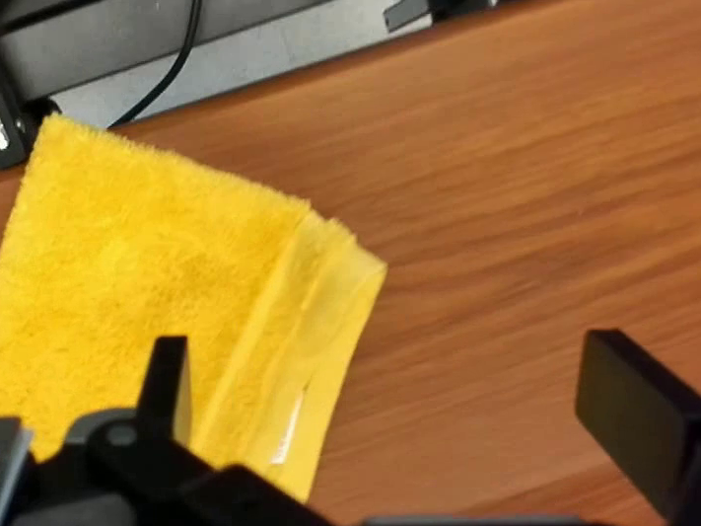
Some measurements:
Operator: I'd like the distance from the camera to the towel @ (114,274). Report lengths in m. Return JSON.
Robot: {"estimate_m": 0.309}
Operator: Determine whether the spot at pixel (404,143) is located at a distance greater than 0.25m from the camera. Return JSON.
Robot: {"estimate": true}
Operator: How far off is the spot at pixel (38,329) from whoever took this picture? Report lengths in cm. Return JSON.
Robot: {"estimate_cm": 31.0}
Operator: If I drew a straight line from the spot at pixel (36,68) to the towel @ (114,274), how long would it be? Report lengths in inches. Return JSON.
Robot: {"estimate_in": 4.8}
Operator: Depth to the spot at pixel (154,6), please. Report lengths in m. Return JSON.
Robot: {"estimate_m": 0.352}
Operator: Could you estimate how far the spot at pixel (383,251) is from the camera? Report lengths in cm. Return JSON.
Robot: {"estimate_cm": 34.8}
